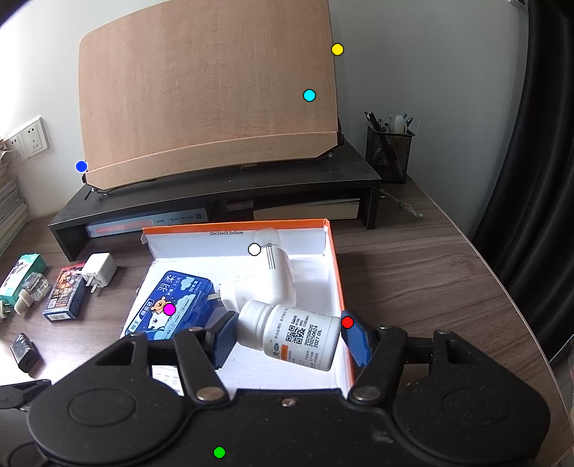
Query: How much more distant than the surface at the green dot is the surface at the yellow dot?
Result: About 0.333 metres
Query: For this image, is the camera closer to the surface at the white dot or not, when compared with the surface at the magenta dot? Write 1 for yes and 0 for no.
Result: 0
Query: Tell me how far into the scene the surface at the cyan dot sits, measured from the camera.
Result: About 0.315 metres
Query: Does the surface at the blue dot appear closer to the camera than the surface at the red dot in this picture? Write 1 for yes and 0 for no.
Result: 0
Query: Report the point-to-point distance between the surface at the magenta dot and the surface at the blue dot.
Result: About 0.482 metres
